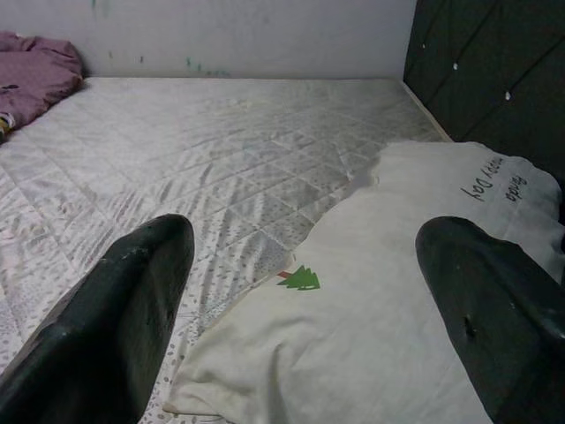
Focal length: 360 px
How far into the scene is point 430,195, counting from the camera (inches)?
18.4 inches
Point 229,184 is how far from the camera (inches)?
31.4 inches
point 365,342 or point 347,275 nearer to camera
point 365,342
Which is closer: point 183,142, point 422,343?
point 422,343
